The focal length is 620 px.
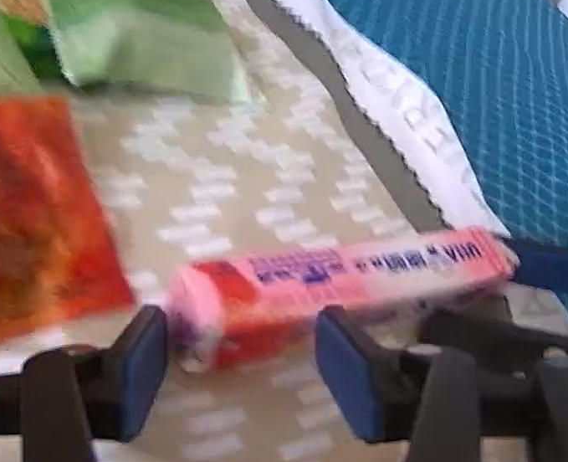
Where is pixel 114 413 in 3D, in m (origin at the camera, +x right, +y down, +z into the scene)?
(-0.027, 0.030, 0.095)

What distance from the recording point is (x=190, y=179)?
0.207 meters

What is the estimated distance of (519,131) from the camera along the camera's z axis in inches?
12.97

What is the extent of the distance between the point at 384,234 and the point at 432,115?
79 mm

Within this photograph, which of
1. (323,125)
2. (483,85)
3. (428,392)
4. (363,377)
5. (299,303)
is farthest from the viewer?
(483,85)

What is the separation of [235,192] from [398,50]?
0.164 m

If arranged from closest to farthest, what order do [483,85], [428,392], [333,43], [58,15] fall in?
[428,392]
[58,15]
[333,43]
[483,85]

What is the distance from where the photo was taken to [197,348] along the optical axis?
0.157 meters

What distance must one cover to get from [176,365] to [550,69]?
14.51 inches

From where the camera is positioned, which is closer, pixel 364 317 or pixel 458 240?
pixel 364 317

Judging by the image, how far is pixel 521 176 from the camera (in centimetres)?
29.6

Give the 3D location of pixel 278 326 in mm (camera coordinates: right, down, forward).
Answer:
(-1, 25, 161)

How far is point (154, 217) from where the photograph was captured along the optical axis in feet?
0.627

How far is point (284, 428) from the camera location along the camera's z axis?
0.163 metres

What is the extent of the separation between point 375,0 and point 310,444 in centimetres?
28.4

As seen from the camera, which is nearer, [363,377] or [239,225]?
[363,377]

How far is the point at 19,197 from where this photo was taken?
0.525 ft

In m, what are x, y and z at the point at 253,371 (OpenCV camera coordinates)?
(-0.008, 0.039, 0.171)

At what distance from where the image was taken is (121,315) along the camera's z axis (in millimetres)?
165

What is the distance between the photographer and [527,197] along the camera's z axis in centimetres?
28.8

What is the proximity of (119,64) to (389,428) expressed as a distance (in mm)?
155

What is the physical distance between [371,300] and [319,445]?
0.043 metres

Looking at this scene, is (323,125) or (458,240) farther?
(323,125)
